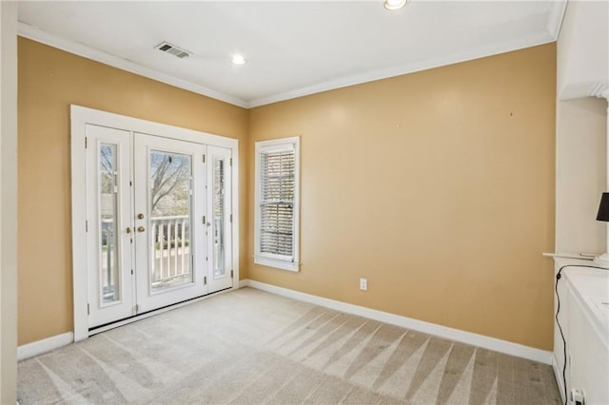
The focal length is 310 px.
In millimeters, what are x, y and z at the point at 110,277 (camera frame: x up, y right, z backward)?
(-758, -1966, -3178)

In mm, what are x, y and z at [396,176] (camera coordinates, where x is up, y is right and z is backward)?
(276, 969, -3305)

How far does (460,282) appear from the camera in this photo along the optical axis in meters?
2.96

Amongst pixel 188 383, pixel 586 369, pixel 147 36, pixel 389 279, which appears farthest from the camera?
pixel 389 279

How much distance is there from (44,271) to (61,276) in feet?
0.46

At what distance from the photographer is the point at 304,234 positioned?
4035 mm

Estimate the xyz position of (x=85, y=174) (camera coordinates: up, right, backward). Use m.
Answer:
(0.26, -2.05, -2.93)

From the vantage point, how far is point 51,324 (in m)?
2.75

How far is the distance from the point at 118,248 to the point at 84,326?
76 centimetres

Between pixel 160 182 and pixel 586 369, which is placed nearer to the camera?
pixel 586 369

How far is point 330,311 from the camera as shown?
3.70 m

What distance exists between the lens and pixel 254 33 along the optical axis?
2654 mm

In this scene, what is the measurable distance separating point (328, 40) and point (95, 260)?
9.83 feet

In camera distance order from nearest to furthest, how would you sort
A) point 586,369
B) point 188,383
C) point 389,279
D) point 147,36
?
point 586,369, point 188,383, point 147,36, point 389,279

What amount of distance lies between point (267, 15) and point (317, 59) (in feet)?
2.84

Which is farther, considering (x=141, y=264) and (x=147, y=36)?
(x=141, y=264)

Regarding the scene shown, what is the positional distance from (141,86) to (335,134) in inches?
87.0

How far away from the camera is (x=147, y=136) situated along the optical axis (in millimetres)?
3414

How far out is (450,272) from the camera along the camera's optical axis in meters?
3.00

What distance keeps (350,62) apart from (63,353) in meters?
3.75

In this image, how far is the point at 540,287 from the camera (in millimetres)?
2598

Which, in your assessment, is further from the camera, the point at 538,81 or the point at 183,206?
the point at 183,206

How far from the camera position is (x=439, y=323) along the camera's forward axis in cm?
305
